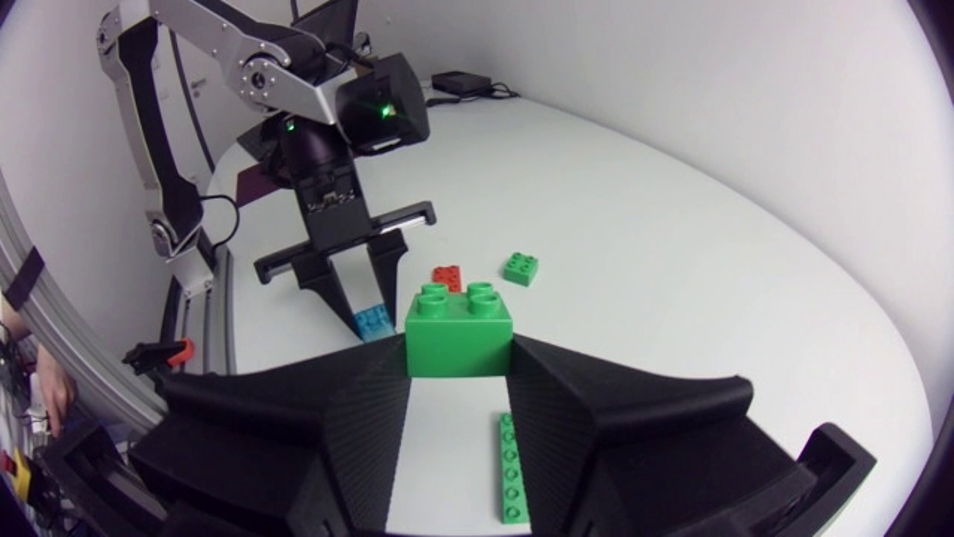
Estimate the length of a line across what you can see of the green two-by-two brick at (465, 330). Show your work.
Physical span ≈ 3.2 cm
Opposite edges: (404, 330), (512, 330)
Apparent span = 512 - 404 = 108 px
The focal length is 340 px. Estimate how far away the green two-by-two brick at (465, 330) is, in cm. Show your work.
Depth = focal length · physical span / apparent span = 340 · 3.2 / 108 = 10.1 cm
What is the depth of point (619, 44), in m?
0.625
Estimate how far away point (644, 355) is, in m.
0.294
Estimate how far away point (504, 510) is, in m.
0.188
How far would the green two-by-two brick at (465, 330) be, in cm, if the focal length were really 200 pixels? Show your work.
Depth = focal length · physical span / apparent span = 200 · 3.2 / 108 = 5.9 cm
